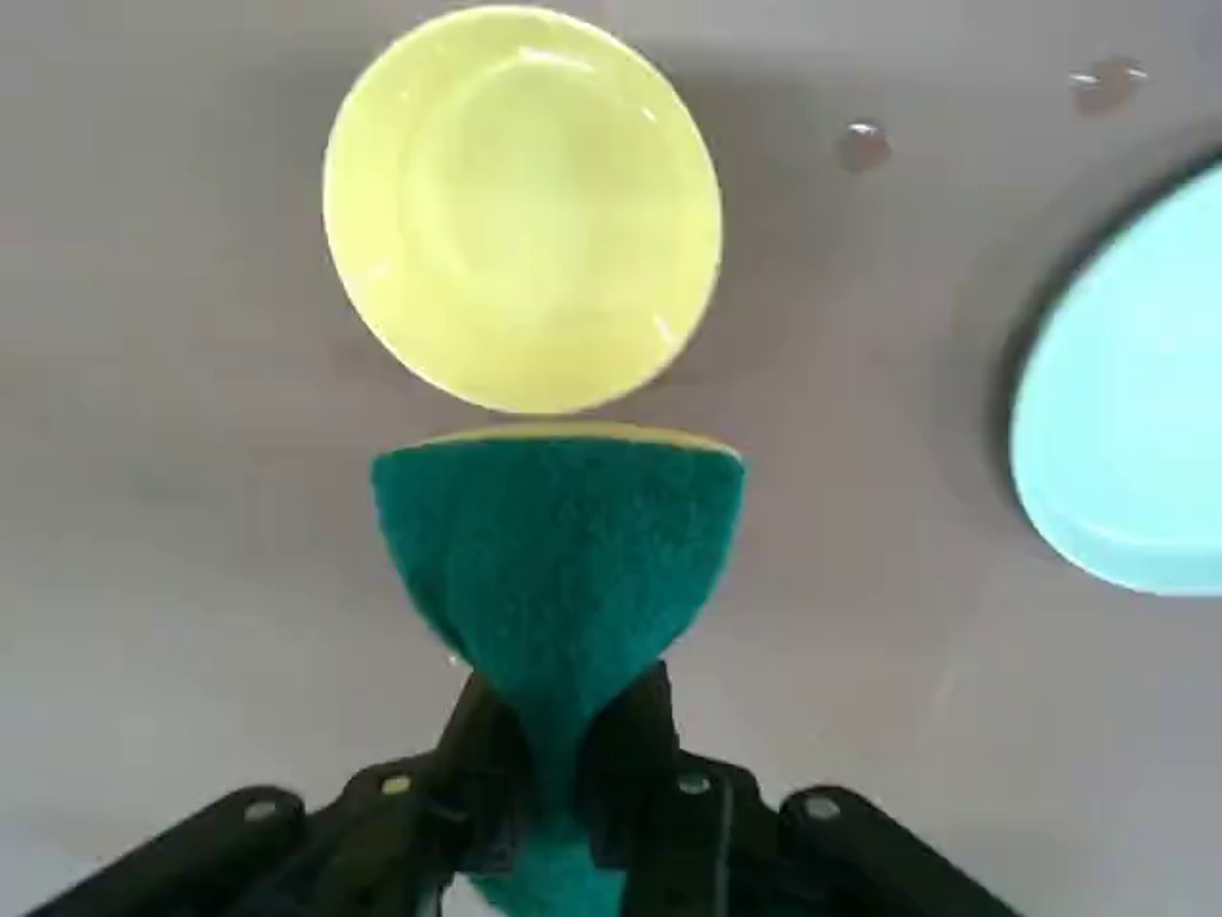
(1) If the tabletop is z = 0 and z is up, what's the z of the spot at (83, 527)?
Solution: About 0.000 metres.
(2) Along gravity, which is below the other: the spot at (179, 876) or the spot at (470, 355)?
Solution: The spot at (470, 355).
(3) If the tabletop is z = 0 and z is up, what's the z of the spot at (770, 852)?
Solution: About 0.210 metres.
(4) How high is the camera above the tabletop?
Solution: About 0.266 metres.
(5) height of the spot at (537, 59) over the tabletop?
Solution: About 0.016 metres.
